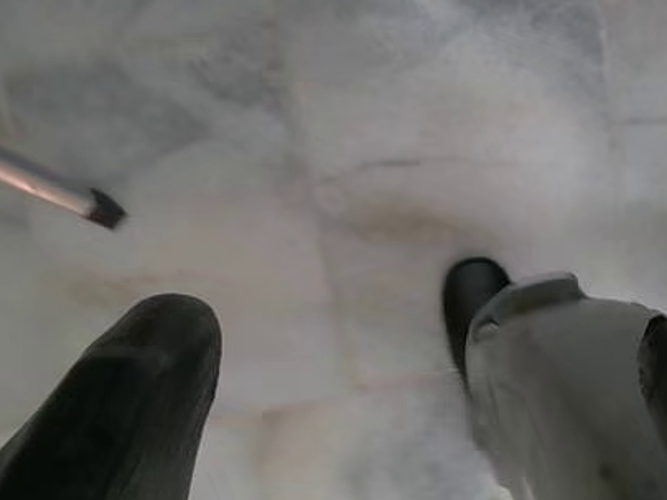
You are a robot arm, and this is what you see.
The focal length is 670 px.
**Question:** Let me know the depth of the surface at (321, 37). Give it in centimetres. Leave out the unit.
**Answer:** 59.9

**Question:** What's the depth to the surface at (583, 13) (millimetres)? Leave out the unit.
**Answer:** 574

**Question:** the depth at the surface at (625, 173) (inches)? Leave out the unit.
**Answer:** 22.9

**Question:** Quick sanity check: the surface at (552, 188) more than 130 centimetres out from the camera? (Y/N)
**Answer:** N

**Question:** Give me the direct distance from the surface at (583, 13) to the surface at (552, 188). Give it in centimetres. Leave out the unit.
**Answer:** 15.4

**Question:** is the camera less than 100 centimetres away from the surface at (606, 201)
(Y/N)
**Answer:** Y

